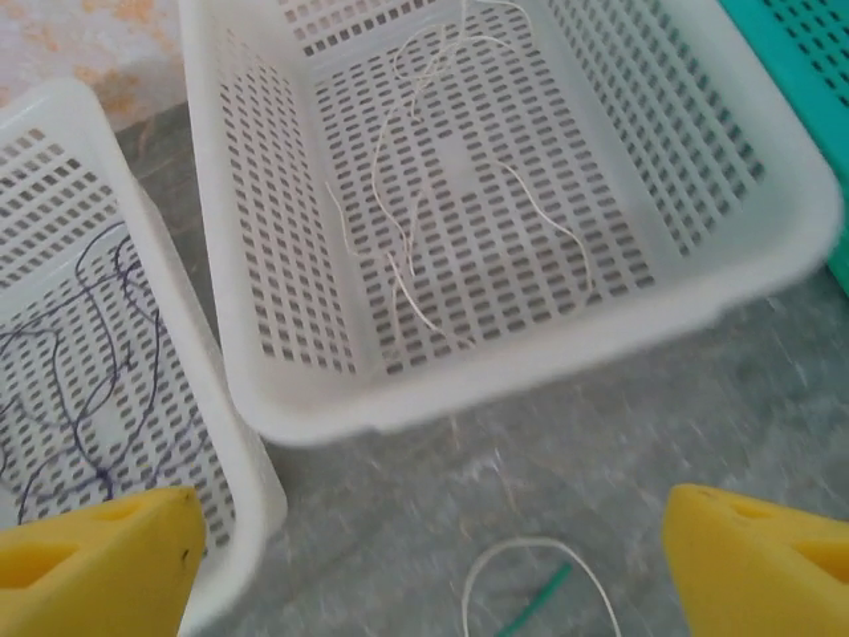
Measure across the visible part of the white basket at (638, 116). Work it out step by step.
Real span ≈ 27.2 cm
Edges: (206, 226), (815, 147)
Span in the image = √((815 − 206)² + (226 − 147)²) = 614 px
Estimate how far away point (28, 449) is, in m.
0.37
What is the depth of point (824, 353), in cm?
27.4
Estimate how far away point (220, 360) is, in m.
0.25
